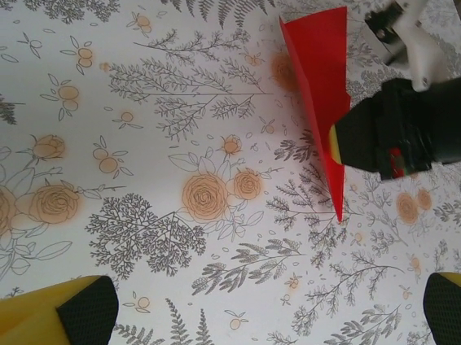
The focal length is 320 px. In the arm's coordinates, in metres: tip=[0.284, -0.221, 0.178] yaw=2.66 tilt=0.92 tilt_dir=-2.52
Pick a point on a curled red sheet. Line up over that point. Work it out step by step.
Curled red sheet: at (315, 37)
Where the gripper would land: (152, 287)
Gap right in the picture ≈ 0.139 m
Gap up in the picture ≈ 0.255 m
Picture right, in the arm's axes = (cos(yaw), sin(yaw)) = (cos(2.66), sin(2.66)) = (-0.886, 0.463)
Picture up, in the arm's axes = (-sin(yaw), cos(yaw)) = (-0.463, -0.886)
Move = gap right · picture right + gap up · picture up = 0.139 · (-0.886, 0.463) + 0.255 · (-0.463, -0.886) = (-0.241, -0.162) m
Target = tip + move = (0.284, -0.221) + (-0.241, -0.162) = (0.043, -0.383) m
Length of the move = √((-0.241)² + (-0.162)²) = 0.290 m
Lined up before moving (within 0.02 m)? 0.290 ≥ 0.02, so no
